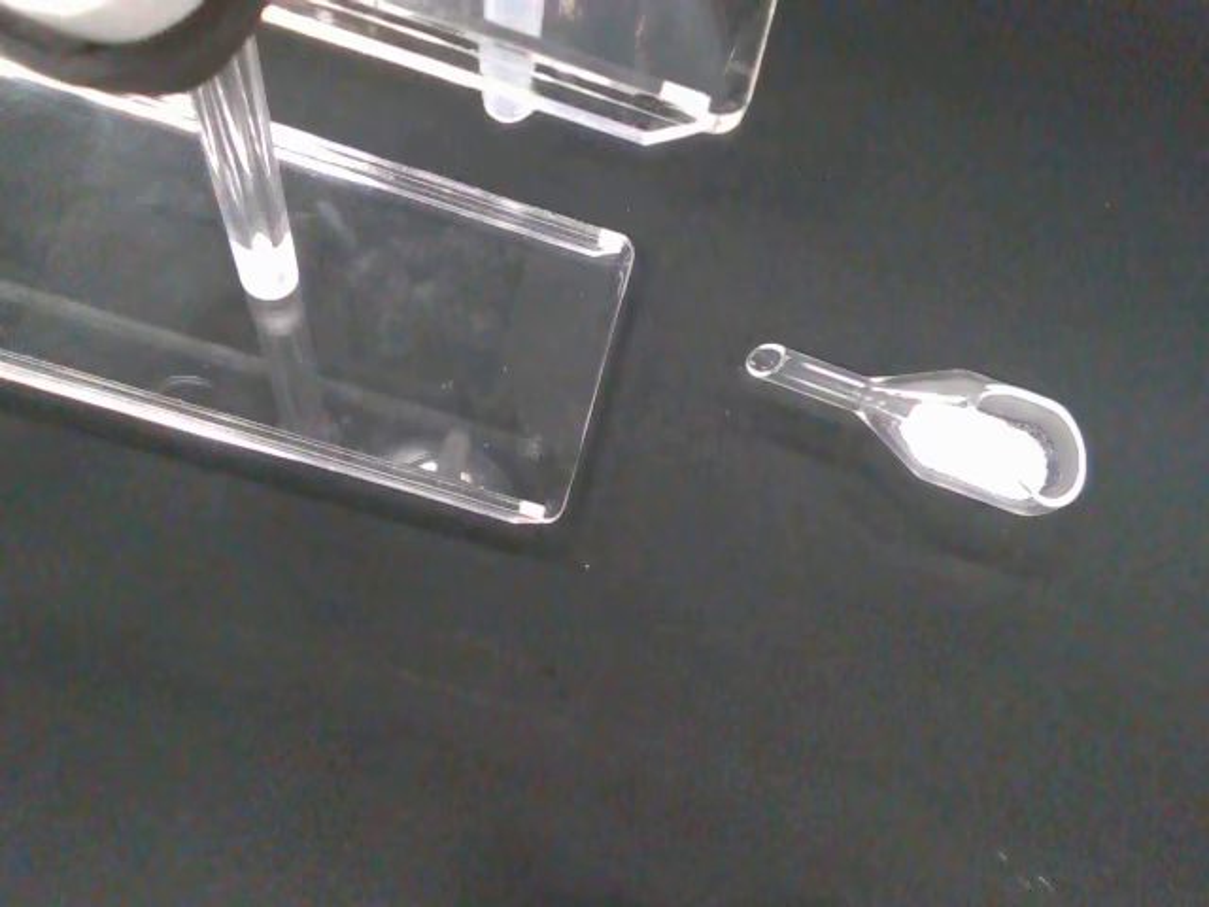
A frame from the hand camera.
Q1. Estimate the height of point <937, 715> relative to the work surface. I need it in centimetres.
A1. 0.0 centimeters.

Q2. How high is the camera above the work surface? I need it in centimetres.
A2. 31.6 centimeters.

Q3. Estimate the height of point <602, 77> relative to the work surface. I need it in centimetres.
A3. 18.2 centimeters.

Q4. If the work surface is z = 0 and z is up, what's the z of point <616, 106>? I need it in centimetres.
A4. 18.0 centimeters.

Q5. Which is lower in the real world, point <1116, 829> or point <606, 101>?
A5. Point <1116, 829>.

